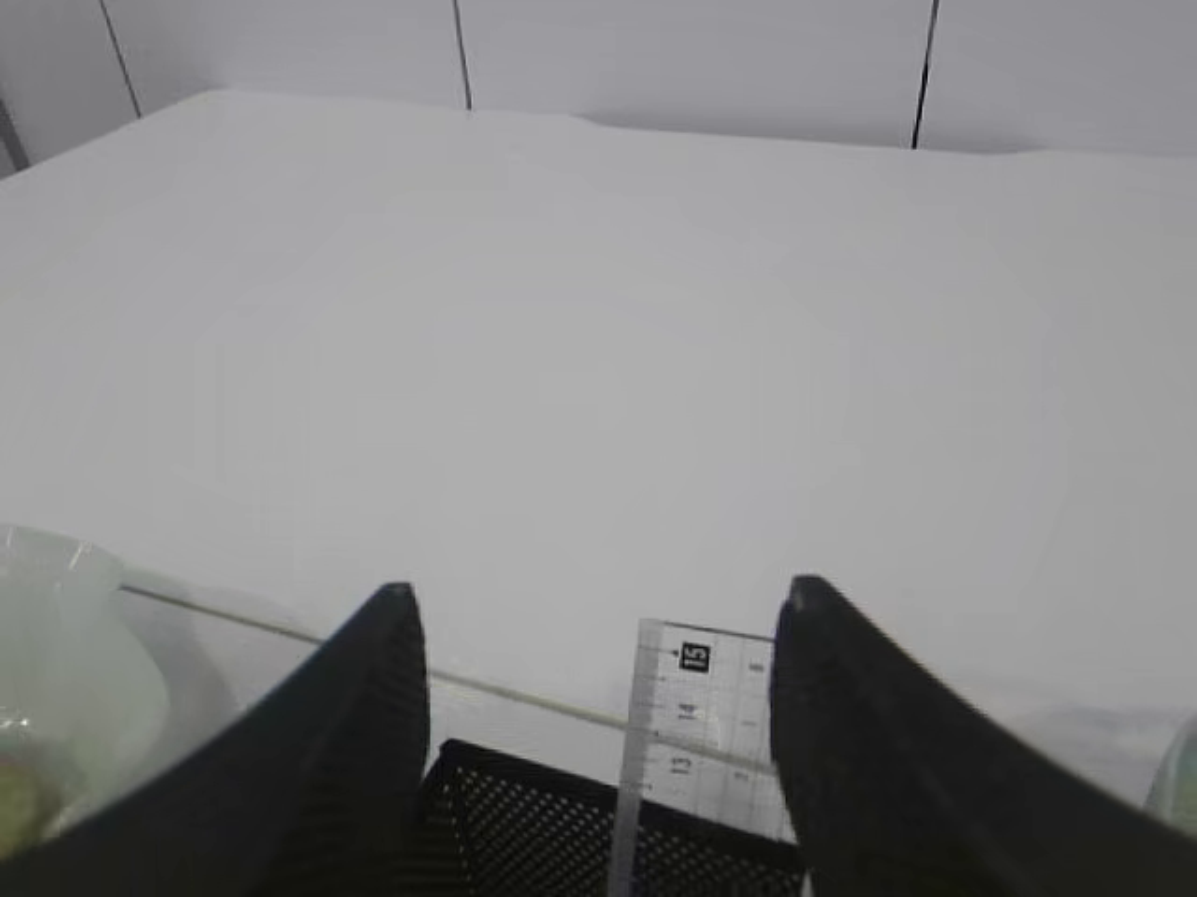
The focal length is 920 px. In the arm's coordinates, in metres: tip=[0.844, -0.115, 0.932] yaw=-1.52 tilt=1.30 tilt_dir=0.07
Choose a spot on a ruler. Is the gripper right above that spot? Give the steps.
Ruler: at (696, 729)
Going straight down, the gripper lands at: (609, 843)
Offset right in the picture ~ 0.017 m
Offset up in the picture ~ 0.010 m
Picture right, in the arm's axes = (cos(yaw), sin(yaw)) = (cos(-1.52), sin(-1.52)) = (0.051, -0.999)
Picture up, in the arm's axes = (-sin(yaw), cos(yaw)) = (0.999, 0.051)
Move = offset right * picture right + offset up * picture up = 0.017 * (0.051, -0.999) + 0.010 * (0.999, 0.051) = (0.011, -0.016) m
Goal = tip + move = (0.844, -0.115) + (0.011, -0.016) = (0.855, -0.131) m
Distance to move = sqrt(0.011**2 + (-0.016)**2) = 0.019 m
Lined up (within 0.02 m)? 0.019 < 0.02, so yes
